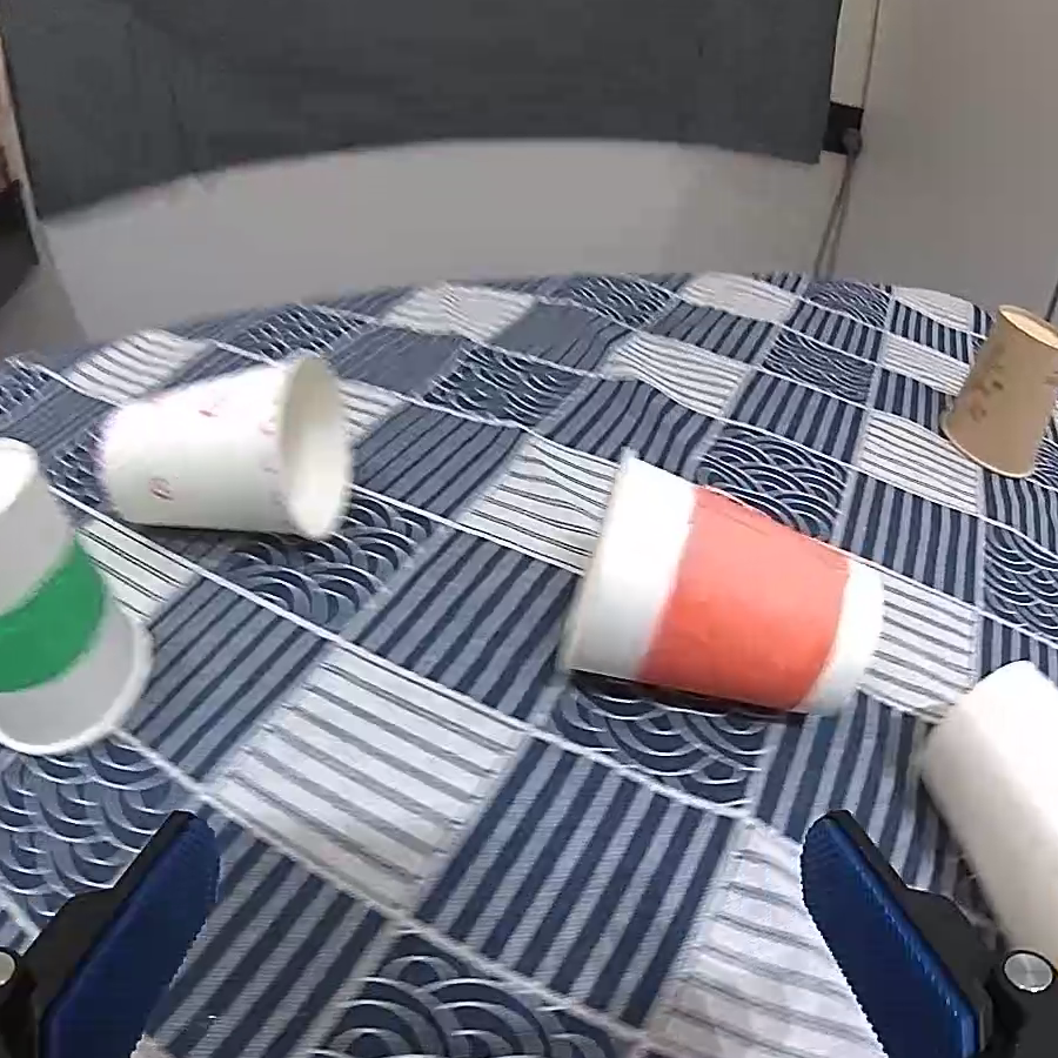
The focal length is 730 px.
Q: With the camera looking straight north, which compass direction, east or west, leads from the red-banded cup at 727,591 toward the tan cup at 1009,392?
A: east
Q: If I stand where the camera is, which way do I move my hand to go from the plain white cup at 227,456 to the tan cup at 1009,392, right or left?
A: right
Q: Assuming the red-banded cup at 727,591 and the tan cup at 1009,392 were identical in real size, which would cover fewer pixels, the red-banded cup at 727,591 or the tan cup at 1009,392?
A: the tan cup
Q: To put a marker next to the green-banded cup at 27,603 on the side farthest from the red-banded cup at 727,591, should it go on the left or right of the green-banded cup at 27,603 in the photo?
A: left
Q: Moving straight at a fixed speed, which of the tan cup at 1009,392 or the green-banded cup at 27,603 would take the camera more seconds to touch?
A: the tan cup
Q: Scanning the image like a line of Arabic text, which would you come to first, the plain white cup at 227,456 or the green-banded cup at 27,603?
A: the plain white cup
